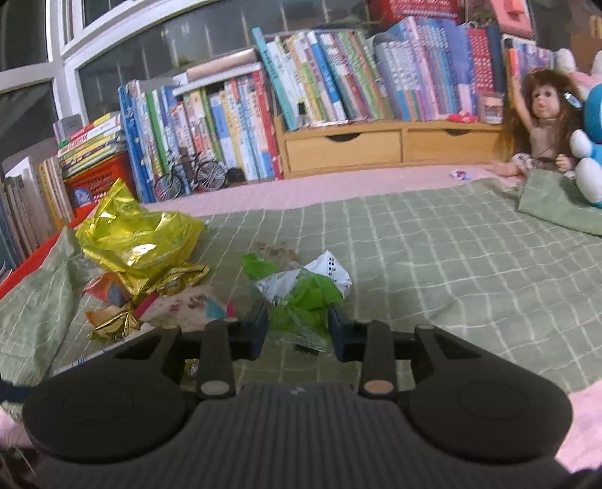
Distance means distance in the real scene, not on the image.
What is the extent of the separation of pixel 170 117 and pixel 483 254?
0.627 meters

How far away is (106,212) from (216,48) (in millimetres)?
673

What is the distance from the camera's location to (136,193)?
1.957 feet

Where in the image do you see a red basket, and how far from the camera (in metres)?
[98,182], 0.565 metres

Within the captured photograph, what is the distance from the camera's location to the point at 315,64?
50.5cm

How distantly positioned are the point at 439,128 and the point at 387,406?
0.575m

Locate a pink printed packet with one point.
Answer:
(184,305)

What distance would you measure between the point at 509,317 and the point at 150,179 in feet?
2.254

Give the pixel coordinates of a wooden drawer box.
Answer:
[376, 149]

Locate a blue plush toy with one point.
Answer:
(589, 147)

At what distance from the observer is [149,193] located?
599 mm

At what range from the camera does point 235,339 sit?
0.302ft

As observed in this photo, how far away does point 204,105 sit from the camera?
0.534m

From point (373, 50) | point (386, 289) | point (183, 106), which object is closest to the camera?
point (386, 289)

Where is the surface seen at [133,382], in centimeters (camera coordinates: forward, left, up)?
(5.2, 3.9, -3.3)

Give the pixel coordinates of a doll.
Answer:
[542, 120]

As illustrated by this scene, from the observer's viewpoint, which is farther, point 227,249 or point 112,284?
point 227,249

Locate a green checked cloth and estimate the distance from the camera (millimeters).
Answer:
[433,256], 262 millimeters

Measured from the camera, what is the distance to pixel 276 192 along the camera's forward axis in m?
0.499

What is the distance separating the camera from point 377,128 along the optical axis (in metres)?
0.506

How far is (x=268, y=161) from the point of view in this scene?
587mm

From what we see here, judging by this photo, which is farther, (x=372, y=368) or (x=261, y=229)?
(x=261, y=229)

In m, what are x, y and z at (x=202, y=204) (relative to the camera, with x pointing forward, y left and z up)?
(0.518, 0.182, 0.070)
